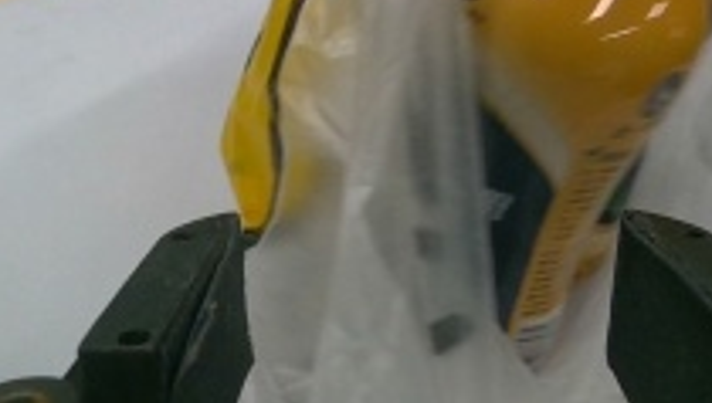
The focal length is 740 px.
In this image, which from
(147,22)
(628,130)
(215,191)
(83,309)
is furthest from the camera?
(147,22)

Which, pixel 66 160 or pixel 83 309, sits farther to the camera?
pixel 66 160

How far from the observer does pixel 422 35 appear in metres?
0.142

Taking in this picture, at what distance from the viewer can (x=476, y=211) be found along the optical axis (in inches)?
6.35

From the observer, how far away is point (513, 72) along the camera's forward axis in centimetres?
14.1

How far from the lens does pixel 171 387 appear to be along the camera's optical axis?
0.235 ft

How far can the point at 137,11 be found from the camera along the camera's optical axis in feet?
1.176

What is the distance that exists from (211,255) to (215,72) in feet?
0.812

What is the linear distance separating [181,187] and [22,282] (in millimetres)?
65

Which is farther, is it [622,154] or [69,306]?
[69,306]

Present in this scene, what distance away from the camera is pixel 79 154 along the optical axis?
27.7cm

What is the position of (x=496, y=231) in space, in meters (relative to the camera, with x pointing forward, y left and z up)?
(0.169, -0.032, -0.007)

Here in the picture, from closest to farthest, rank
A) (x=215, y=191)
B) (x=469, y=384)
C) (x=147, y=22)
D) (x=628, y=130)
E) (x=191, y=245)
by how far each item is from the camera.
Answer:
1. (x=191, y=245)
2. (x=628, y=130)
3. (x=469, y=384)
4. (x=215, y=191)
5. (x=147, y=22)

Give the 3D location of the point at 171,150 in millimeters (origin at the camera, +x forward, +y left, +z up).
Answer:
(285, 71, 20)

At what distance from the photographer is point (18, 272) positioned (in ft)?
0.764

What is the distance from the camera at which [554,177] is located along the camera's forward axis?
0.514ft

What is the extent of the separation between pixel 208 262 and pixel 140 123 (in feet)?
0.718

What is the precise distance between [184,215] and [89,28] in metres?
0.133

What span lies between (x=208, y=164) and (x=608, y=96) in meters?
0.175

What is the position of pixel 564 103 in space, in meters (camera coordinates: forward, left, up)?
(0.142, -0.040, 0.019)

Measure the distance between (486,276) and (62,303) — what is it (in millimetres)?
133

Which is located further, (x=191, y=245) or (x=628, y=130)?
(x=628, y=130)

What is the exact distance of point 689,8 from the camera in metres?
0.141
